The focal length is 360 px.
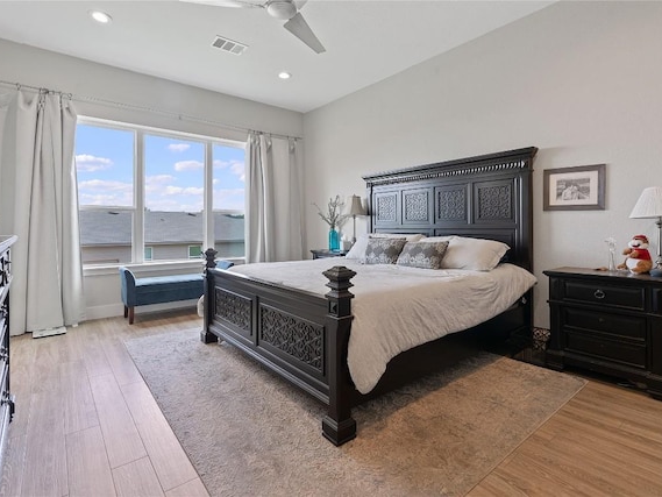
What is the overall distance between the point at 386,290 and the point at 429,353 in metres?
0.60

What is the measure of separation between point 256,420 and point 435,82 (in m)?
3.88

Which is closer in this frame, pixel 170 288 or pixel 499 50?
pixel 499 50

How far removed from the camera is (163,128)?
4773mm

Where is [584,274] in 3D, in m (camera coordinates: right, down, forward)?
(1.86, 0.19, 2.57)

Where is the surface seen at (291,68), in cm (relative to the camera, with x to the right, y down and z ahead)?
(-48, -222, 439)

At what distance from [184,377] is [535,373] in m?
2.67

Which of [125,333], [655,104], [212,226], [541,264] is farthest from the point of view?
[212,226]

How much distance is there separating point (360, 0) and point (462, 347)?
3.01 m

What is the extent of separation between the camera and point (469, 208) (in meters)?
3.67

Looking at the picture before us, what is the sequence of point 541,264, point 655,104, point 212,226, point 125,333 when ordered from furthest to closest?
point 212,226 → point 125,333 → point 541,264 → point 655,104

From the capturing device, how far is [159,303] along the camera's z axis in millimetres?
4404

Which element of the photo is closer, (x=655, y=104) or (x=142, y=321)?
(x=655, y=104)

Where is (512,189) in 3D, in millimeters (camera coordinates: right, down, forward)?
(1724, -563, 3345)

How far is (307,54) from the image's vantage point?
4.02m

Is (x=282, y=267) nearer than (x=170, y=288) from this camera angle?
Yes

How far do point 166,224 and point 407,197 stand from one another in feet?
10.9

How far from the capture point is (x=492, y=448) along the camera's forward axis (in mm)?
1793

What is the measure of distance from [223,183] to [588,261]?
15.6 ft

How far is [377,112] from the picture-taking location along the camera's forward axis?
15.8 ft

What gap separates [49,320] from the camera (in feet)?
12.8

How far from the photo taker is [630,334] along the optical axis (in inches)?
94.3

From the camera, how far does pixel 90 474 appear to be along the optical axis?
5.44 ft
